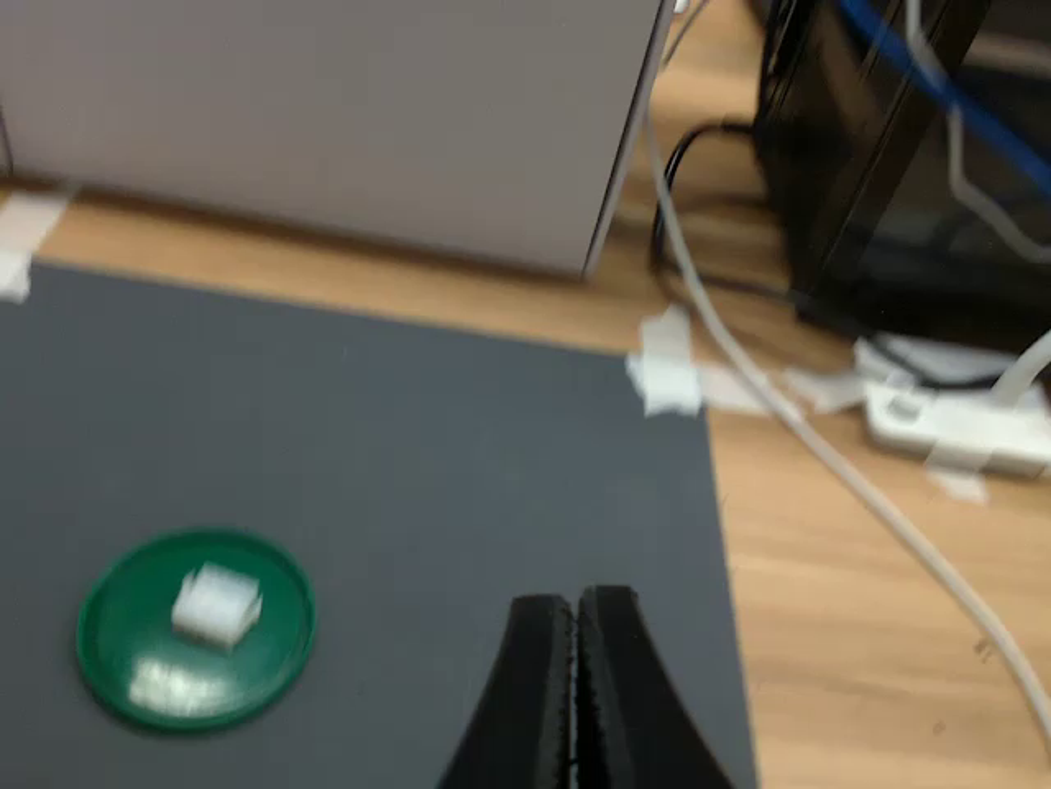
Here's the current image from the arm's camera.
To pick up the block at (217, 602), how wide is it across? 3.2cm
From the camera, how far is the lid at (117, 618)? 38.1cm
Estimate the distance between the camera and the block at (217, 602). 38.6cm
